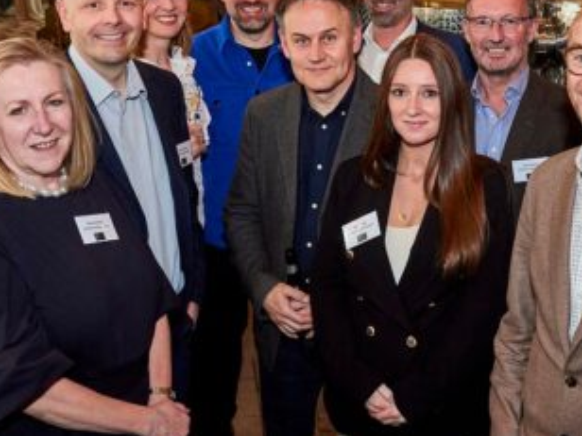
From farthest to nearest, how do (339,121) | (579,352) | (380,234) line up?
(339,121) > (380,234) > (579,352)

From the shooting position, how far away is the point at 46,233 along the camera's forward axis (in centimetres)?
201

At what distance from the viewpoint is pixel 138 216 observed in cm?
243

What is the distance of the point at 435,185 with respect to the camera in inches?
88.2

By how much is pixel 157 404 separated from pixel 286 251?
69 cm

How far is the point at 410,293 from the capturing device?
7.36 ft

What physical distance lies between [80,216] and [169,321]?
499 mm

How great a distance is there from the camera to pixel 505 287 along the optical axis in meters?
2.24

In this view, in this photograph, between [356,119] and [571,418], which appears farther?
[356,119]

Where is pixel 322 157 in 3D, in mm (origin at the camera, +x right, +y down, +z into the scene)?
(89, -171, 2720)

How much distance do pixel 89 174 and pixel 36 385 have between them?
0.47 metres

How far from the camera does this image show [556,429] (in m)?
1.92

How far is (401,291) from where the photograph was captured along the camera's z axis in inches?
88.7

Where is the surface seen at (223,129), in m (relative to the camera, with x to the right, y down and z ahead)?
(-0.23, -0.31, 3.41)

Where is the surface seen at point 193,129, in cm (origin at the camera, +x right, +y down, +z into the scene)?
(-33, -30, 328)

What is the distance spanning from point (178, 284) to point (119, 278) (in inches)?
32.5

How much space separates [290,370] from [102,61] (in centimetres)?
103

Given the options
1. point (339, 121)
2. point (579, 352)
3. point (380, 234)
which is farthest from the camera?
point (339, 121)

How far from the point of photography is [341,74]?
2656 millimetres

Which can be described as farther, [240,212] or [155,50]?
[155,50]

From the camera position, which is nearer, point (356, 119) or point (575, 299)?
point (575, 299)

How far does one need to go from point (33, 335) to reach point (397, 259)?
2.76ft

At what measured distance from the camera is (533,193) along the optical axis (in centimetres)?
203
